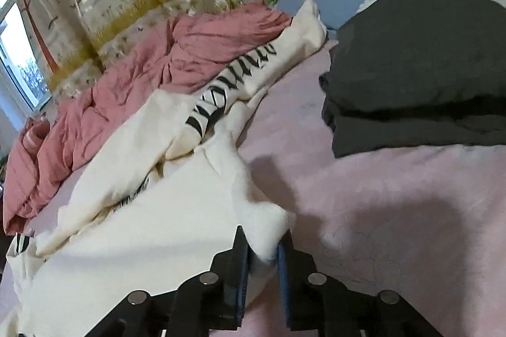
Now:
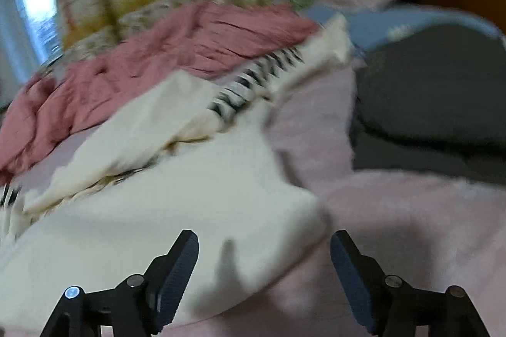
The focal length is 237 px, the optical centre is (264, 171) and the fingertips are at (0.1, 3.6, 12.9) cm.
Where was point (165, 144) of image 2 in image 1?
[151, 166]
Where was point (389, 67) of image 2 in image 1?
[357, 39]
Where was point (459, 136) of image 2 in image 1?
[442, 96]
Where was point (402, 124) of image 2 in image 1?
[378, 98]
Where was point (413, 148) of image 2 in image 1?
[395, 121]
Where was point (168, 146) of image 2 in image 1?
[154, 167]
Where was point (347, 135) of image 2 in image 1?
[324, 122]
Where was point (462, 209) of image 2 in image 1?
[462, 179]
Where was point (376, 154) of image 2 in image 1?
[356, 136]
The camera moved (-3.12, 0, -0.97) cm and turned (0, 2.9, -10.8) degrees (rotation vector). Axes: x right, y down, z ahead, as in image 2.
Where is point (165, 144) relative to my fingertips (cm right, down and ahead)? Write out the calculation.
Same point in image 1: (151, 166)
Lens distortion: too large to triangulate
Estimated depth ≈ 30.4 cm
Right of the camera ≈ -13.5 cm
Down from the camera ≈ -3.8 cm
From the fingertips = (right, down, depth) − fingertips = (-13.5, -3.8, 30.4) − (0.1, 3.6, 12.9) = (-13.6, -7.4, 17.5) cm
Between the fingers? no
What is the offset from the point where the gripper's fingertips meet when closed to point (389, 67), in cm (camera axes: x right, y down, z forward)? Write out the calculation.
Same point in image 1: (357, 39)
Lens distortion: too large to triangulate
Estimated depth ≈ 23.8 cm
Right of the camera ≈ 15.3 cm
Down from the camera ≈ -12.7 cm
From the fingertips = (right, down, depth) − fingertips = (15.3, -12.7, 23.8) − (0.1, 3.6, 12.9) = (15.2, -16.3, 10.9) cm
Between the fingers? no
